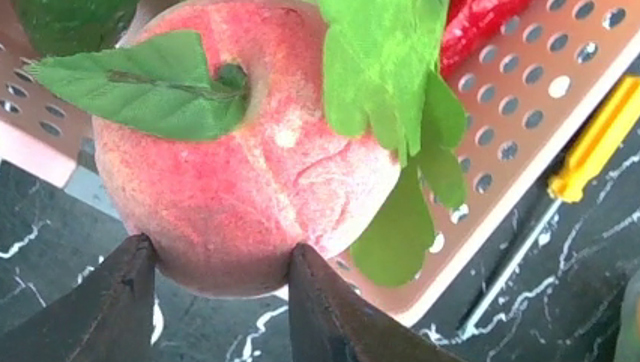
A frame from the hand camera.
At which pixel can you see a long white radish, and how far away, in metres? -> I can't find the long white radish in this picture.
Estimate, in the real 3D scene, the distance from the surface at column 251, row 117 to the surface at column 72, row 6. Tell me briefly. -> approx 0.094 m
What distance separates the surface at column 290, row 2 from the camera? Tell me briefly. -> Maybe 0.138 m.
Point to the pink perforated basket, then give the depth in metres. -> column 595, row 23, 0.251 m
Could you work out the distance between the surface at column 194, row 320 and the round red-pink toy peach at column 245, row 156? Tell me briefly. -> Around 0.224 m, point to point.
